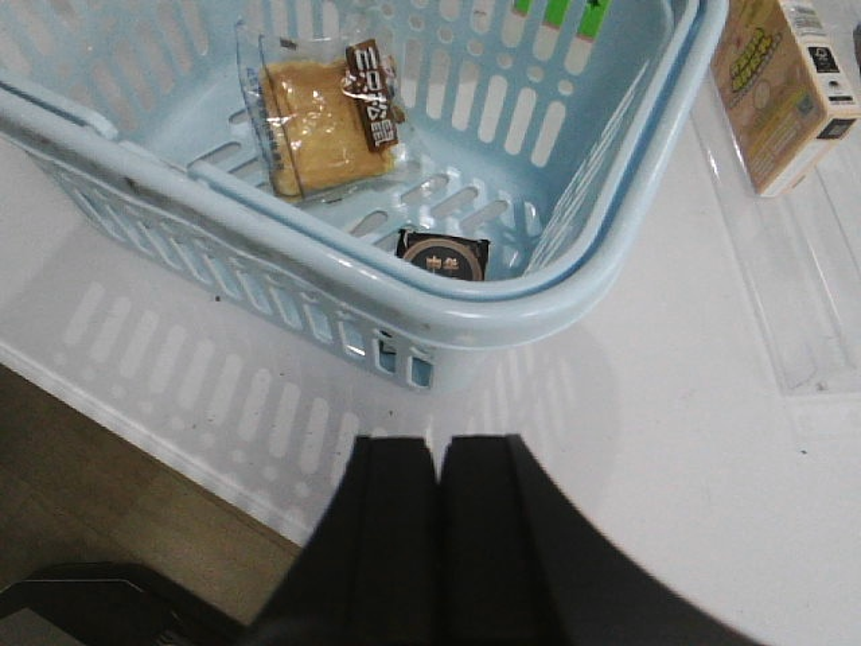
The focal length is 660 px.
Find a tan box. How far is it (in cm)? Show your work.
Pixel: (787, 93)
Endpoints: (725, 109), (840, 63)
Span in the image = √((840 - 725)² + (109 - 63)²) = 124 px
True span ≈ 8.5 cm
Depth = focal length · true span / span in the image = 660 · 8.5 / 124 = 45.2 cm
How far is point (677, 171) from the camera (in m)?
0.473
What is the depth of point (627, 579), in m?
0.073
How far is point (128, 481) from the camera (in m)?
1.106
